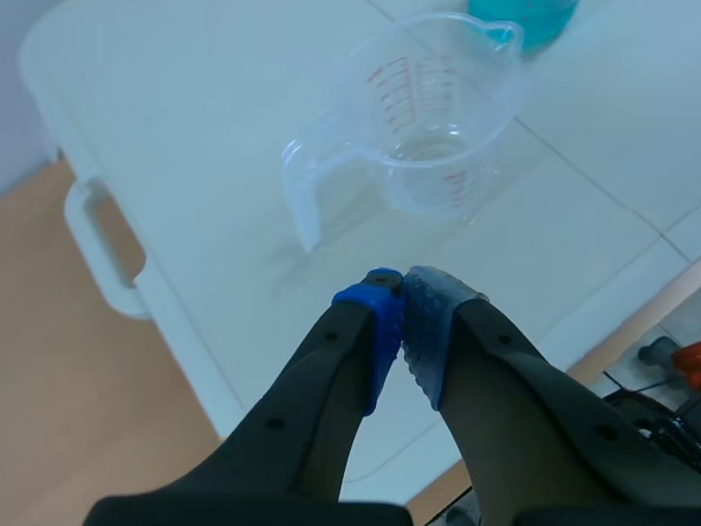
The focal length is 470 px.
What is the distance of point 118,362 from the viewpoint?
0.553 m

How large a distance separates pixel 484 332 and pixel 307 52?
348 millimetres

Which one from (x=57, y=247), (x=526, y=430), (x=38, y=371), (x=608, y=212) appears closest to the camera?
(x=526, y=430)

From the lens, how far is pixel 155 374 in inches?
21.13

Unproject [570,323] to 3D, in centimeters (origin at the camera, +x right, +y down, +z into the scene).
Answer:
(12.3, 3.4, 25.5)

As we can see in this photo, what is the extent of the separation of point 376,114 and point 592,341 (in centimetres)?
21.1

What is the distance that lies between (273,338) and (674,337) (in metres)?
1.129

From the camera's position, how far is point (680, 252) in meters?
0.256

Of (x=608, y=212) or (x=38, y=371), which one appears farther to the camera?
(x=38, y=371)

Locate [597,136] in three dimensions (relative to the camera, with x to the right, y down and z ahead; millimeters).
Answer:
(159, -81, 296)

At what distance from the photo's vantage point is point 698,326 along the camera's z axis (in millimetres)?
1063

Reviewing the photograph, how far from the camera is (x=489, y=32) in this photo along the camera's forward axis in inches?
13.11

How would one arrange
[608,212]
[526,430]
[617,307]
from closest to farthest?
[526,430] < [617,307] < [608,212]

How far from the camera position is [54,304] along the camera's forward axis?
60.5cm

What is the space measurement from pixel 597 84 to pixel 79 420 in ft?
2.002

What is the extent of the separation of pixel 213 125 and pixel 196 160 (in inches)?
1.29

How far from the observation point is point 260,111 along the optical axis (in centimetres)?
36.7

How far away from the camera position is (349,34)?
1.243 ft

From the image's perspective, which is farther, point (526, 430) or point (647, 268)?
point (647, 268)

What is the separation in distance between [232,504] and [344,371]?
0.041 metres

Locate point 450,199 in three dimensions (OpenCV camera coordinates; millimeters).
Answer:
(65, -41, 301)

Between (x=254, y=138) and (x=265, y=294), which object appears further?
(x=254, y=138)

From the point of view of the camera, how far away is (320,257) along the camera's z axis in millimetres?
306
